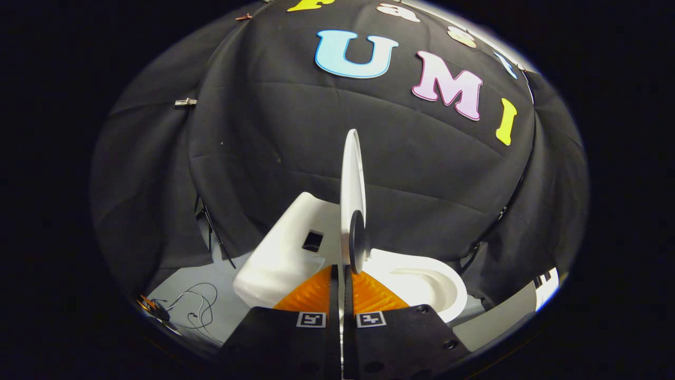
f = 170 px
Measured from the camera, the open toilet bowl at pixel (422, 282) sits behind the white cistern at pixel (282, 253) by 28.8 centimeters.
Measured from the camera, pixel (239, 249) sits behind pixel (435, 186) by 20.8 centimeters.
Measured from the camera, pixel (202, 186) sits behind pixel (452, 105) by 11.8 centimeters.
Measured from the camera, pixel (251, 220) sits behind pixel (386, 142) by 24.3 centimeters.
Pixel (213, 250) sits 90.5 centimeters from the camera.
